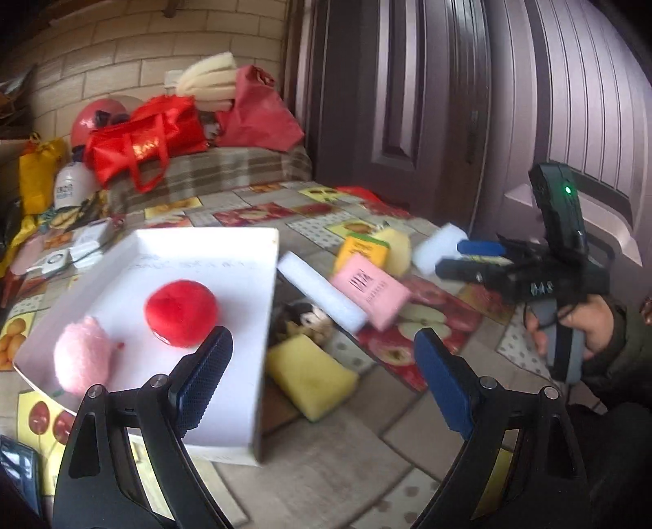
**Compared with the fruit-print tablecloth at (253, 214), is the small dark plush at (304, 320) farther from the camera?**
no

**Please report the distance between the lens and the white sponge at (440, 246).**
333 millimetres

**What is the direct line distance between the dark door at (408, 102) and the white box at (228, 261)?**
818 millimetres

**In this photo, does the dark door at (408, 102) lie less than 540 millimetres from the point the shot was taken from?**
no

**Is point (268, 269) in excess of 200 millimetres from the lens?**
yes

